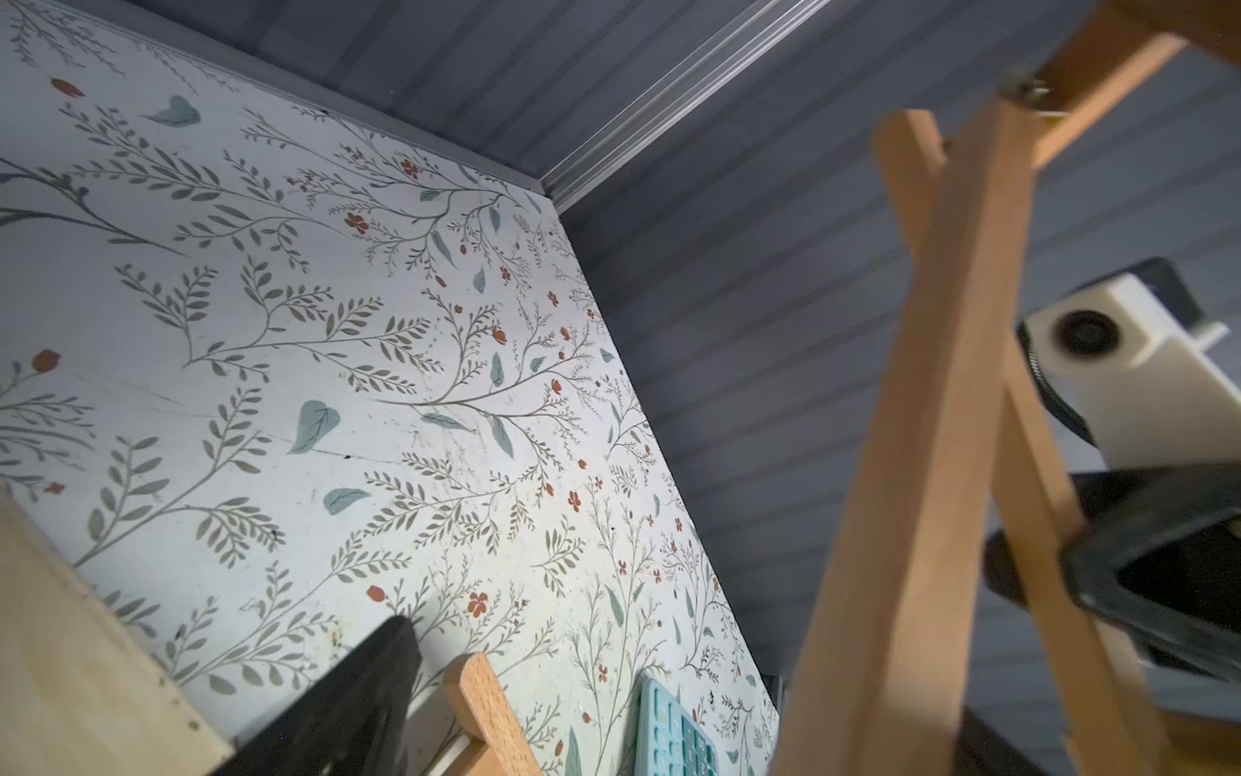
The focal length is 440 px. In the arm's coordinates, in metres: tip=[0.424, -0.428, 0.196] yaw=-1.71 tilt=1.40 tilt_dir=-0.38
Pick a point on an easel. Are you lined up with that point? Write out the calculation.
Easel: pixel (881, 628)
Going straight down, the gripper lands at: (251, 738)
Gap right in the picture: about -0.005 m, after correcting for the viewing angle (in raw pixels, the point is right of the landing spot)
Gap up in the picture: about -0.011 m, after correcting for the viewing angle (in raw pixels, the point is above the landing spot)
Picture right, in the arm's axes = (cos(yaw), sin(yaw)) = (cos(-1.71), sin(-1.71)) = (-0.139, -0.990)
Picture up, in the arm's axes = (-sin(yaw), cos(yaw)) = (0.990, -0.139)
Move = gap right * picture right + gap up * picture up = -0.005 * (-0.139, -0.990) + (-0.011) * (0.990, -0.139) = (-0.010, 0.006) m
New position = tip + move = (0.424, -0.428) + (-0.010, 0.006) = (0.414, -0.422) m
Length of the move = sqrt((-0.010)^2 + 0.006^2) = 0.012 m
Lined up (within 0.02 m)? 0.012 < 0.02, so yes
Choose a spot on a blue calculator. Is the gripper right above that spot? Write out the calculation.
Blue calculator: pixel (674, 745)
Going straight down, the gripper lands at: (251, 738)
Gap right in the picture: about 0.289 m
Gap up in the picture: about 0.032 m
Picture right, in the arm's axes = (cos(yaw), sin(yaw)) = (cos(-1.71), sin(-1.71)) = (-0.139, -0.990)
Picture up, in the arm's axes = (-sin(yaw), cos(yaw)) = (0.990, -0.139)
Move = gap right * picture right + gap up * picture up = 0.289 * (-0.139, -0.990) + 0.032 * (0.990, -0.139) = (-0.008, -0.291) m
New position = tip + move = (0.424, -0.428) + (-0.008, -0.291) = (0.416, -0.719) m
Length of the move = sqrt((-0.008)^2 + (-0.291)^2) = 0.291 m
Lined up (within 0.02 m)? 0.291 >= 0.02, so no
